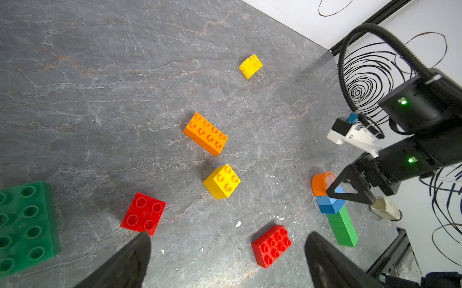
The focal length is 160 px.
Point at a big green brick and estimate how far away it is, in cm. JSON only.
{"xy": [339, 220], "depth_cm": 35.3}
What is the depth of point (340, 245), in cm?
36.8
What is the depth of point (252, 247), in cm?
25.3
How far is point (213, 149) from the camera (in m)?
0.247
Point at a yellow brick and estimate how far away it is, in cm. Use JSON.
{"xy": [251, 65], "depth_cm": 35.2}
